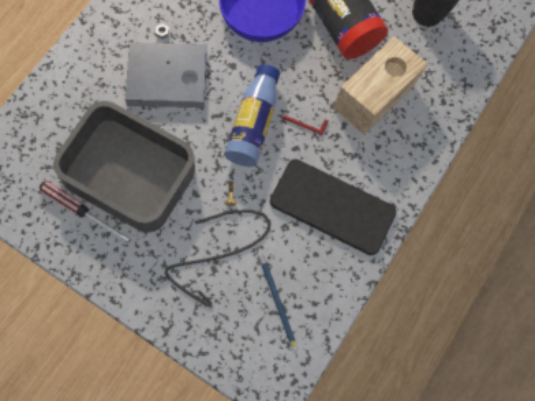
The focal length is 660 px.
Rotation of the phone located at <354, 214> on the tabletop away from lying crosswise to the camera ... 26 deg
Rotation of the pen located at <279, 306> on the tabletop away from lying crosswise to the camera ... 70 deg
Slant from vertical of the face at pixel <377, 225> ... 90 deg
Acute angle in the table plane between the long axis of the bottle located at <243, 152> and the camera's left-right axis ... 74 deg
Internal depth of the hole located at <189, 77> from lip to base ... 1.1 centimetres
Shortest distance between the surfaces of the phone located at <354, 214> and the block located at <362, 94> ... 7.1 centimetres
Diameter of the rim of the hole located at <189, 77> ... 2.2 centimetres
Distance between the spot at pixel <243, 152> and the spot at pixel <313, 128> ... 10.7 centimetres
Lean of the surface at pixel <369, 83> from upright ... 90 deg
